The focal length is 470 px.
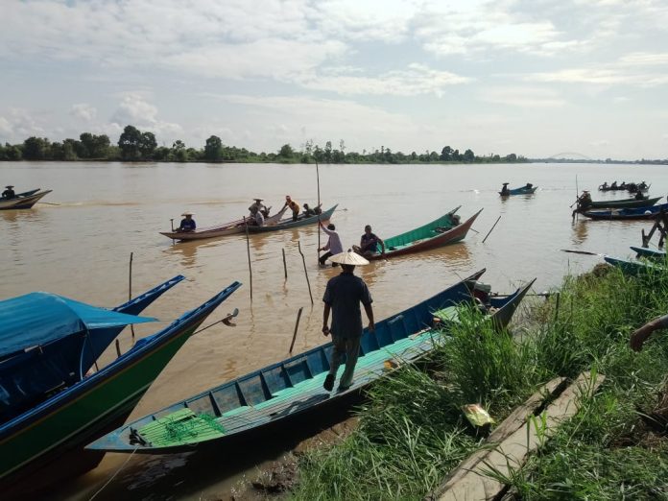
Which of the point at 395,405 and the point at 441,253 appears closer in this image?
the point at 395,405

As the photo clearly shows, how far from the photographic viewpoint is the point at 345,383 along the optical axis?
534 cm

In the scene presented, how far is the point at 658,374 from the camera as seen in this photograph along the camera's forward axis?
13.2 ft

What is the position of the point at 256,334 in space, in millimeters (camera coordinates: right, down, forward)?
(-1372, 1491, 8344)

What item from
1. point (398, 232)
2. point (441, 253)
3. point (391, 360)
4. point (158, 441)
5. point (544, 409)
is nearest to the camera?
point (544, 409)

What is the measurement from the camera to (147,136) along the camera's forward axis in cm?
7344

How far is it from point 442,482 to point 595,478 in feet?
2.95

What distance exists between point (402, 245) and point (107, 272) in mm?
8946

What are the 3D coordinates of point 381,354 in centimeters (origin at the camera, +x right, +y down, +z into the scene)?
(66, 145, 654)

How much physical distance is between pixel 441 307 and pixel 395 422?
3.82m

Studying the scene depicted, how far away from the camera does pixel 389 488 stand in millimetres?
3297

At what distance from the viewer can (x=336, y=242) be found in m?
12.1

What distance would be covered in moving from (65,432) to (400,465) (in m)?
3.13

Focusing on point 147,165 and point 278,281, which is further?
point 147,165

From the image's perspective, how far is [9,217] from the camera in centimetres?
2253

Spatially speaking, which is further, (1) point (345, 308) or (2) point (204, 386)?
(2) point (204, 386)

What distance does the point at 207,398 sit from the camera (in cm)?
522

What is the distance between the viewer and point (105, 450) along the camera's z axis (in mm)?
4148

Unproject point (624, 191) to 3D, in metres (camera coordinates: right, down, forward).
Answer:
(26.84, -5.46, 43.44)

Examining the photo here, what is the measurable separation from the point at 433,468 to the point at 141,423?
2.90m

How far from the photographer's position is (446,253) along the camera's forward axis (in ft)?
50.6

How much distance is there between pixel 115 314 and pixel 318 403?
2399 millimetres

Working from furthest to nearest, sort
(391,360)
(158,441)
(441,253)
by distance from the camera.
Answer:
(441,253) > (391,360) > (158,441)
